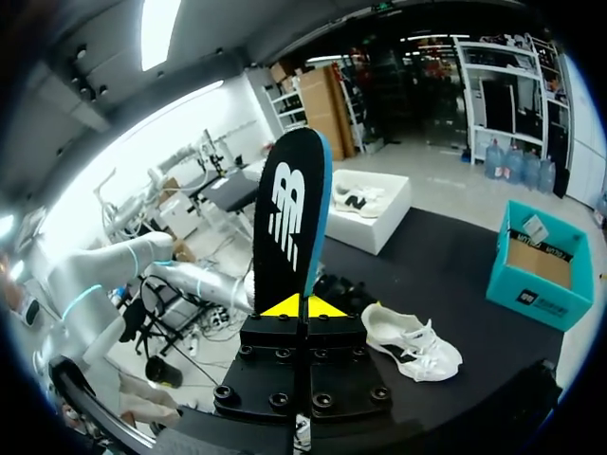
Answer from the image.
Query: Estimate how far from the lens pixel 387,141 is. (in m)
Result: 3.528 m
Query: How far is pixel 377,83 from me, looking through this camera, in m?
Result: 3.449 m
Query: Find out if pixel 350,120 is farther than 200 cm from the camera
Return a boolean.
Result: true
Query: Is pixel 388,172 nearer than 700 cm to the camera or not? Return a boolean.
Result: true
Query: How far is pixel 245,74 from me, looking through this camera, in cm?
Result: 394.0 cm
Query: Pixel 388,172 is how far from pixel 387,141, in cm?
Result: 133.8 cm
